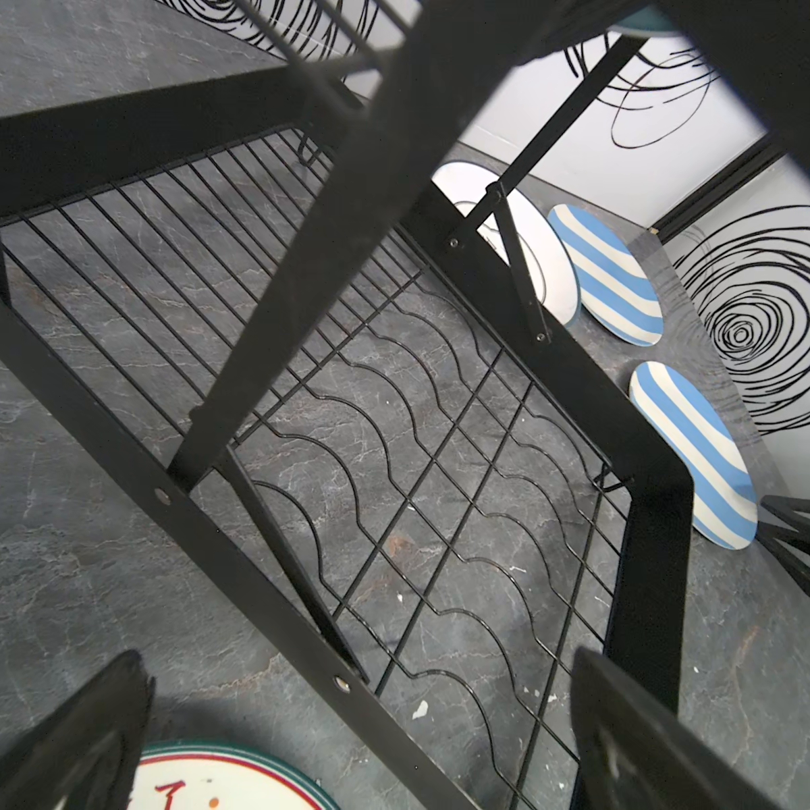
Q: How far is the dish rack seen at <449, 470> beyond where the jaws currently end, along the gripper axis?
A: Approximately 19.9cm.
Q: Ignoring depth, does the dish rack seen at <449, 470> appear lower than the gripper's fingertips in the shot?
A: No.
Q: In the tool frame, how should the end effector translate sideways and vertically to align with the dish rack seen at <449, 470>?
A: 6.1cm to the right; 8.9cm down.
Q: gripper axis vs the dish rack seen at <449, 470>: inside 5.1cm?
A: No.
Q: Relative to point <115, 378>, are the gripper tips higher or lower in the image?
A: Lower.
